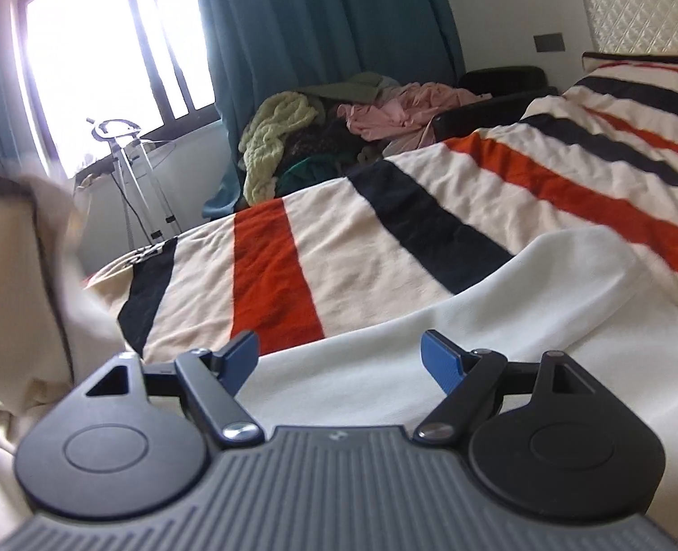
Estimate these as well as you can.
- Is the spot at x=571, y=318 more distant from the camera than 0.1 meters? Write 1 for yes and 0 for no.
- 1
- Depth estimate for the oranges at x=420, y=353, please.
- I can't see the oranges here.
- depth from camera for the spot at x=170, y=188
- 1.498 meters.
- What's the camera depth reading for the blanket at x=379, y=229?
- 0.420 meters.
